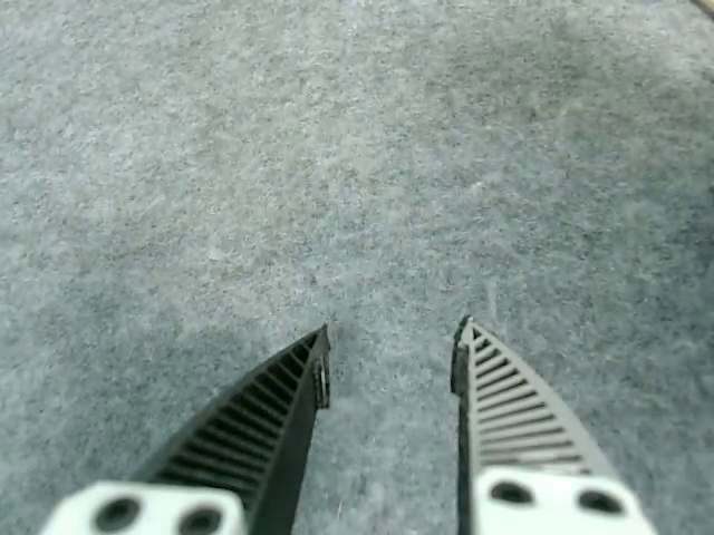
(1) Would you say the surface at (x=692, y=428) lies more than 20cm from where the camera is? (Y/N)
Solution: N
(2) how far is it the surface at (x=251, y=356) to the surface at (x=559, y=386)
Solution: 10.6cm
(3) Does the gap between the lens and the surface at (x=396, y=225) exceed 10cm? (Y/N)
Solution: Y
(4) How far does the camera sit from the surface at (x=320, y=186)?
Solution: 21.6cm
